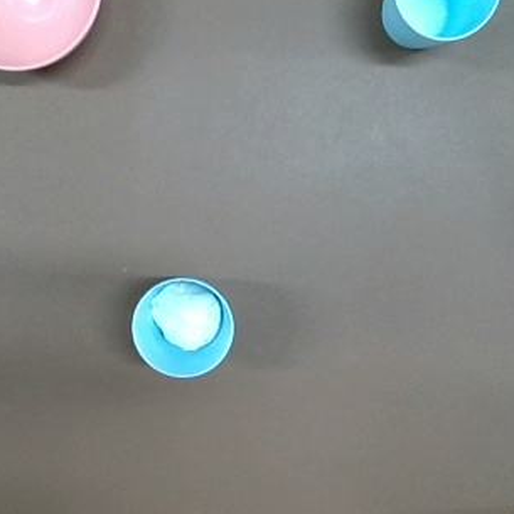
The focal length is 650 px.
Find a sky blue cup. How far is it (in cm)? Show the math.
Pixel: (169, 359)
Opposite edges: (132, 328), (233, 328)
Span in pixels = 233 - 132 = 101 px
Real span ≈ 8.3 cm
Distance = focal length × real span / span in pixels = 650 × 8.3 / 101 = 53.4 cm
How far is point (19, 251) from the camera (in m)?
0.560
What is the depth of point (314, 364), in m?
0.582
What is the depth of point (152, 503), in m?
0.603
